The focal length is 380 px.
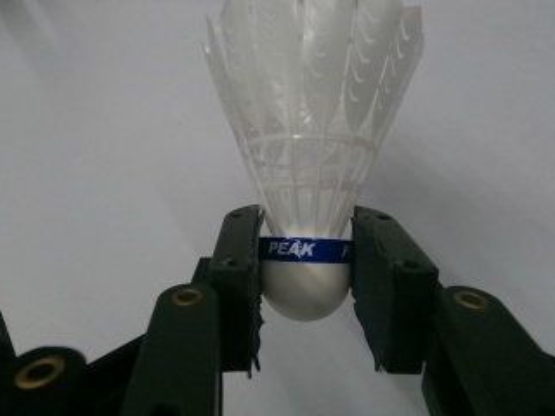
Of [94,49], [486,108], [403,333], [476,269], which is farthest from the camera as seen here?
[94,49]

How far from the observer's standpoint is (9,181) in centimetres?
22.8

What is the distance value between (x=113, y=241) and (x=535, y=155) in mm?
207

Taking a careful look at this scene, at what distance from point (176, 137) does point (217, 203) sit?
0.052 metres

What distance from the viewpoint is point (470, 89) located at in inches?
7.48

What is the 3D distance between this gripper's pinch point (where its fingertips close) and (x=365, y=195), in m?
0.075

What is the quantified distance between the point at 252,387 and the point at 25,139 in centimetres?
21.2

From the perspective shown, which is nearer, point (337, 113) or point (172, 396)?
point (172, 396)

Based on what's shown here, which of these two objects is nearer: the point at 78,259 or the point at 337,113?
the point at 337,113

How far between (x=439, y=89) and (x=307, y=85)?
0.142m

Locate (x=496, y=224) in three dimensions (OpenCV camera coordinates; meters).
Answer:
(0.092, 0.007, 0.160)

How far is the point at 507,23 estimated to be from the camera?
0.670 ft

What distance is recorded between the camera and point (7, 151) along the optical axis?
0.238 m

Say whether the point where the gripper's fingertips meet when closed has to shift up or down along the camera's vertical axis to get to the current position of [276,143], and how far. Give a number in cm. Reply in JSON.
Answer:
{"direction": "up", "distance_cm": 2.1}

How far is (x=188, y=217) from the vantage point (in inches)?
7.62

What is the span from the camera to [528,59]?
191 mm

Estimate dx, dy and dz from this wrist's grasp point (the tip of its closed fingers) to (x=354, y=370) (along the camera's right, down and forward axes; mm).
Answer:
(25, 58, 38)

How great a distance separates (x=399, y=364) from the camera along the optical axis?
0.074 m

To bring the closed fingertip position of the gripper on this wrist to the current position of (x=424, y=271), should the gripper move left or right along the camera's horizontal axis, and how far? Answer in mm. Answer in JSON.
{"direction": "right", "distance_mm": 20}

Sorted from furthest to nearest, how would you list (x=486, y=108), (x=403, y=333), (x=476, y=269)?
(x=486, y=108) → (x=476, y=269) → (x=403, y=333)

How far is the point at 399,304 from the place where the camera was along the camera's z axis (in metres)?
0.070

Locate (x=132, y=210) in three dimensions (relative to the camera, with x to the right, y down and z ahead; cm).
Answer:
(-7.9, 0.1, 20.2)

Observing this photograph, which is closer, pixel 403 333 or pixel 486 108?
pixel 403 333

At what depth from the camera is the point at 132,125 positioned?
0.744ft

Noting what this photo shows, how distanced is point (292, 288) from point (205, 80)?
17.7cm

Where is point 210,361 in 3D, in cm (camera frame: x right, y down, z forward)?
(-0.9, 2.2, 5.3)
